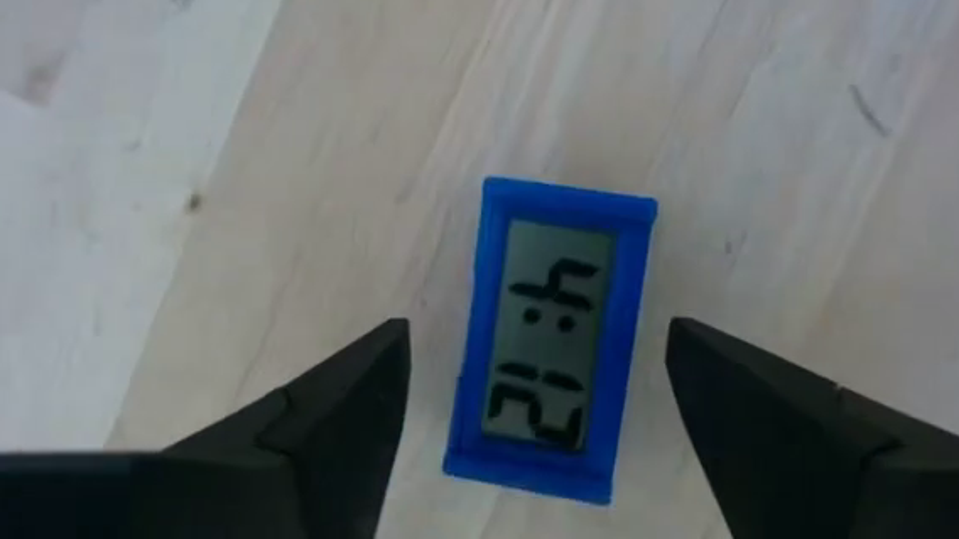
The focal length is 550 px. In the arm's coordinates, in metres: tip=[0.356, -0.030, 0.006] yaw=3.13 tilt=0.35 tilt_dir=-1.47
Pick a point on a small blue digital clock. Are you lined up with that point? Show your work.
Small blue digital clock: at (558, 276)
Going straight down, the gripper lands at: (536, 336)
Gap right in the picture ≈ 0.004 m
Gap up in the picture ≈ 0.012 m
Picture right, in the arm's axes = (cos(yaw), sin(yaw)) = (cos(3.13), sin(3.13)) = (-1.000, 0.012)
Picture up, in the arm's axes = (-sin(yaw), cos(yaw)) = (-0.012, -1.000)
Move = gap right × picture right + gap up × picture up = 0.004 × (-1.000, 0.012) + 0.012 × (-0.012, -1.000) = (-0.004, -0.012) m
Goal = tip + move = (0.356, -0.030) + (-0.004, -0.012) = (0.352, -0.042) m
Distance to move = √((-0.004)² + (-0.012)²) = 0.013 m
Lined up (within 0.02 m)? 0.013 < 0.02, so yes
